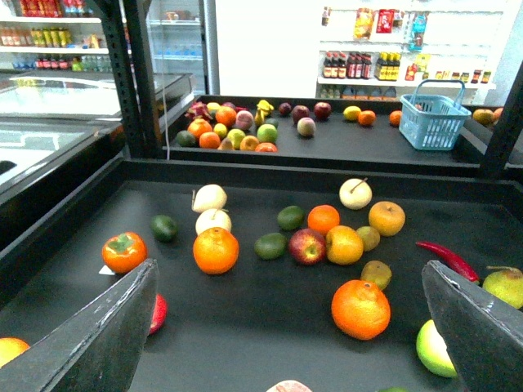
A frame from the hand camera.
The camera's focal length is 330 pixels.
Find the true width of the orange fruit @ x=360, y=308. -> 96 millimeters.
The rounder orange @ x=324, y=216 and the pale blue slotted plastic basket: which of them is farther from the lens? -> The pale blue slotted plastic basket.
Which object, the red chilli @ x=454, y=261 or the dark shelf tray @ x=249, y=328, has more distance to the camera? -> The red chilli.
